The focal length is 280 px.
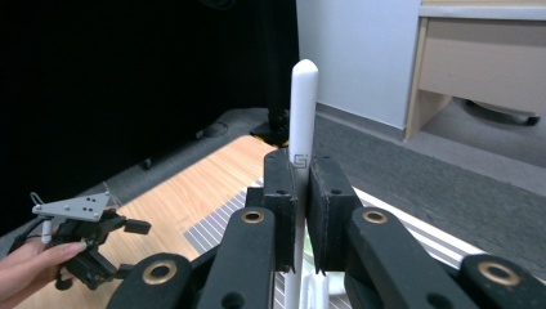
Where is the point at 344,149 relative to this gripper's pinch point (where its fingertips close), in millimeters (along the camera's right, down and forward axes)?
(407, -31, 1500)

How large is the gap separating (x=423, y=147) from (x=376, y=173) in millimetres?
335

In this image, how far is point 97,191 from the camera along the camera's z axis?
5.186 ft

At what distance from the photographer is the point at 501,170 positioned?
130.2 centimetres

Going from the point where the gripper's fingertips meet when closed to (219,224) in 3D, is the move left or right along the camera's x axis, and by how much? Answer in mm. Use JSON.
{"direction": "left", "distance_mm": 110}

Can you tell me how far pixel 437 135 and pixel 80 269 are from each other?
1.713 meters

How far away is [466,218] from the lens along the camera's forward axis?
112.7 centimetres

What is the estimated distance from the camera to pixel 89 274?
1.204 feet

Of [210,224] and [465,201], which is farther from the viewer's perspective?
[465,201]

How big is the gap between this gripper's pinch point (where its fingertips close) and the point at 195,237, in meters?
0.463

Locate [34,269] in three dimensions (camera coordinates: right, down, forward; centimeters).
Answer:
(-29.6, 14.4, 34.5)

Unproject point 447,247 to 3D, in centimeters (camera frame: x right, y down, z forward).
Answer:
(27.2, 14.5, 43.0)

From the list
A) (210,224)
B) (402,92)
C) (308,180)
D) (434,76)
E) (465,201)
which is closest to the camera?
(308,180)

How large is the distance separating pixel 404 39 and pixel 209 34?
101.2 centimetres

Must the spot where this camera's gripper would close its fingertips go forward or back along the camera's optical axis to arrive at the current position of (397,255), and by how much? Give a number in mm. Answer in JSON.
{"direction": "back", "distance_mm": 56}

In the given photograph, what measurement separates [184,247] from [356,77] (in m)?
1.443

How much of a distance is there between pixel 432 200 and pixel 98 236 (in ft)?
4.145

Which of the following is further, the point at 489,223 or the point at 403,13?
the point at 403,13

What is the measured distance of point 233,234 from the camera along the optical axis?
0.204 ft

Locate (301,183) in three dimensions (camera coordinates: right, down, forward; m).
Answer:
(0.010, 0.010, 0.094)

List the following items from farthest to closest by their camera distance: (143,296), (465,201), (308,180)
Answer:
(465,201) → (308,180) → (143,296)

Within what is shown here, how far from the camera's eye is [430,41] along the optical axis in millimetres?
1261

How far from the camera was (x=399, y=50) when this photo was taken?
1.363 m

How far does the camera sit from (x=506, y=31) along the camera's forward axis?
1047 mm

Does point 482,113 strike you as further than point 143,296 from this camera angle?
Yes

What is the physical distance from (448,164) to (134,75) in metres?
1.625

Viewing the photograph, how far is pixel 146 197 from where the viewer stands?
0.637 meters
